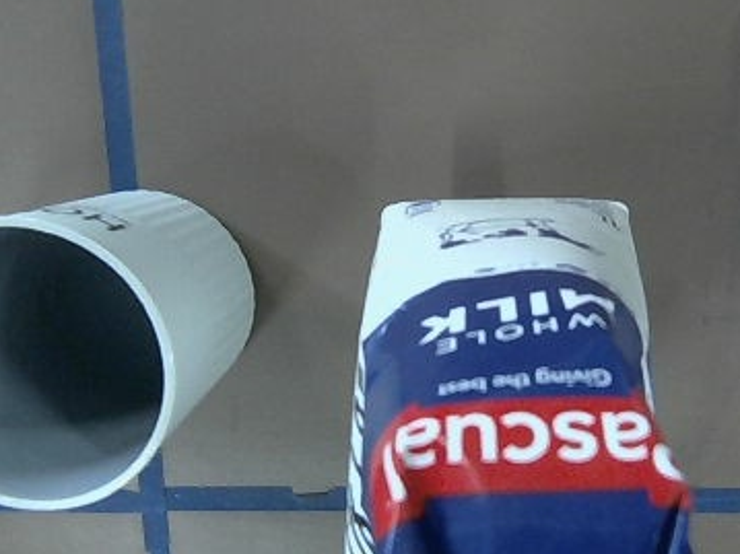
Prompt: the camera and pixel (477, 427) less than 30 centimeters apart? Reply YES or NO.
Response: YES

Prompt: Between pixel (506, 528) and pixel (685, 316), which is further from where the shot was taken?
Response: pixel (685, 316)

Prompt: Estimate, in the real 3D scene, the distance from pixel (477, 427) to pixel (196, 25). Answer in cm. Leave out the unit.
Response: 24.0

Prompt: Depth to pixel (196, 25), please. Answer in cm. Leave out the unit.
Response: 33.9

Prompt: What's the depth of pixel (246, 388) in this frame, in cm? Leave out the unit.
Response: 36.3

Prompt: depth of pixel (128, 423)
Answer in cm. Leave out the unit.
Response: 33.3

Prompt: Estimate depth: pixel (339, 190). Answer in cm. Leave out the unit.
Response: 34.2

